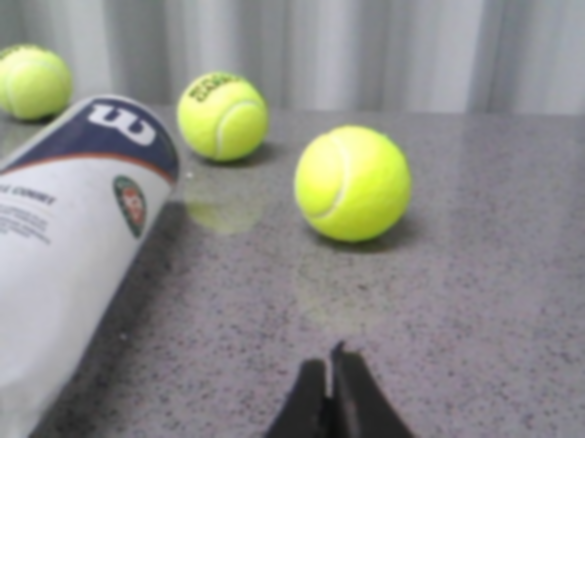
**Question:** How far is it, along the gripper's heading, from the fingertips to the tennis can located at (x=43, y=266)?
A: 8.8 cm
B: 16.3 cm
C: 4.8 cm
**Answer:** A

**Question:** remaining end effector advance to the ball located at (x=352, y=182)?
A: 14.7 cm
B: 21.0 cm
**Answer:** B

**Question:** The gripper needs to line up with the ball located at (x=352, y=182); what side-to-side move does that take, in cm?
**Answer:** Right by 1.2 cm

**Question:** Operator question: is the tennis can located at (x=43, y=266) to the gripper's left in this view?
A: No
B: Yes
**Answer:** B

